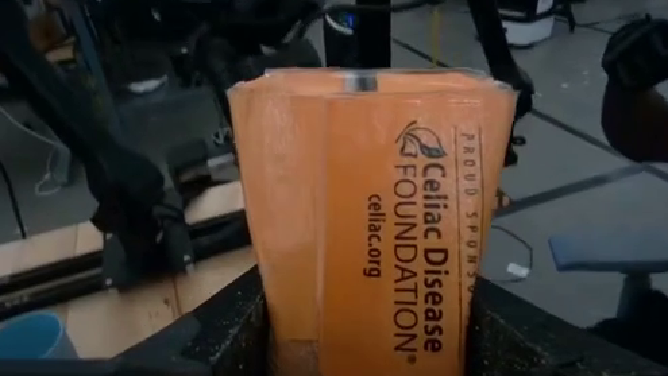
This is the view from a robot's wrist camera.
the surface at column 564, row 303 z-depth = 1.6 m.
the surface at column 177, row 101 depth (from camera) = 3.1 m.
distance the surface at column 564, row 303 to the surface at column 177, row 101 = 2.7 m.
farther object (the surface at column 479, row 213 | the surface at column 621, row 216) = The surface at column 621, row 216.
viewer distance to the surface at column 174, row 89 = 3.1 m.
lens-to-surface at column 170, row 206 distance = 0.6 m.
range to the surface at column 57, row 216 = 2.3 m.
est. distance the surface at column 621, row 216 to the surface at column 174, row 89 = 2.8 m.
